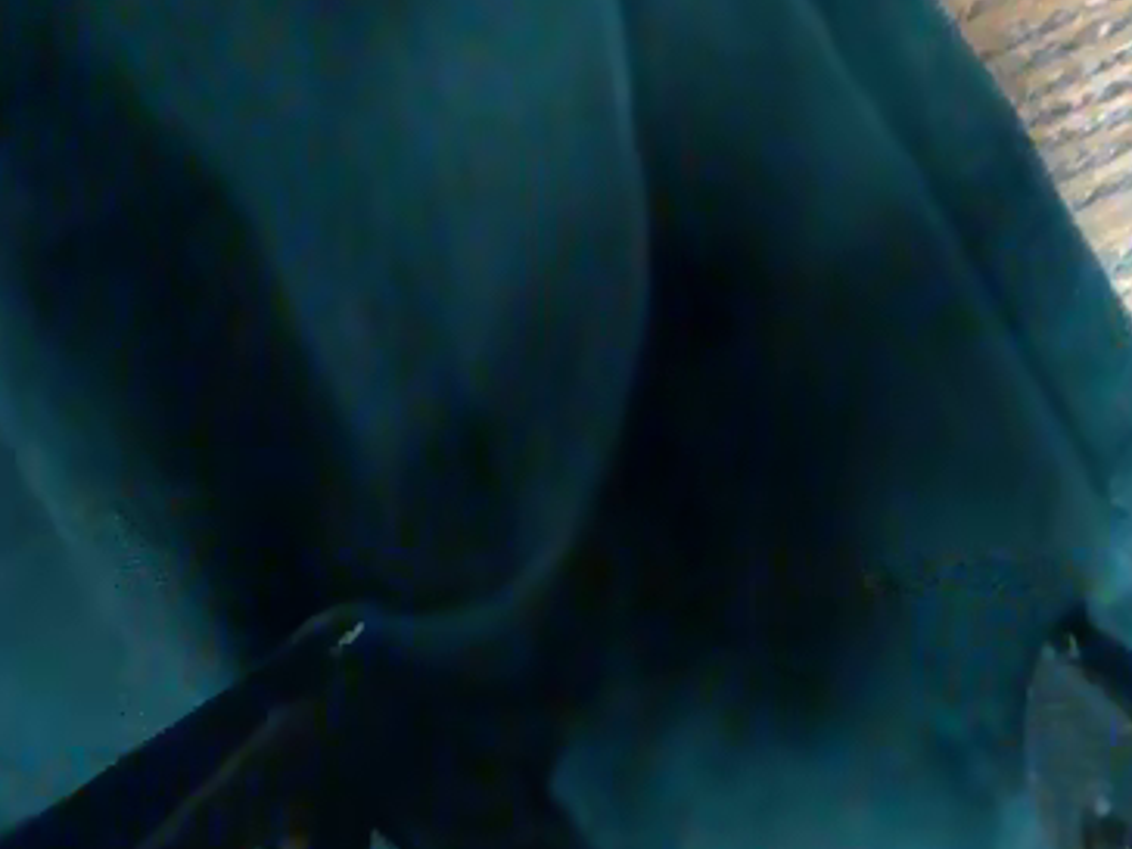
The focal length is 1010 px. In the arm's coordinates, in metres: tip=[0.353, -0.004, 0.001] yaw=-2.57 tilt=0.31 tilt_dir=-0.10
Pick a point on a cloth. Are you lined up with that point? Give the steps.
Cloth: pixel (499, 219)
Where the gripper would land: (722, 629)
Gap right in the image ~ -0.023 m
Gap up in the image ~ 0.042 m
Image right, in the arm's axes = (cos(yaw), sin(yaw)) = (cos(-2.57), sin(-2.57)) = (-0.841, -0.541)
Image up, in the arm's axes = (-sin(yaw), cos(yaw)) = (0.541, -0.841)
Move = gap right * image right + gap up * image up = -0.023 * (-0.841, -0.541) + 0.042 * (0.541, -0.841) = (0.042, -0.023) m
Goal = tip + move = (0.353, -0.004) + (0.042, -0.023) = (0.395, -0.027) m
Distance to move = sqrt(0.042**2 + (-0.023)**2) = 0.048 m
Lined up (within 0.02 m)? 0.048 >= 0.02, so no
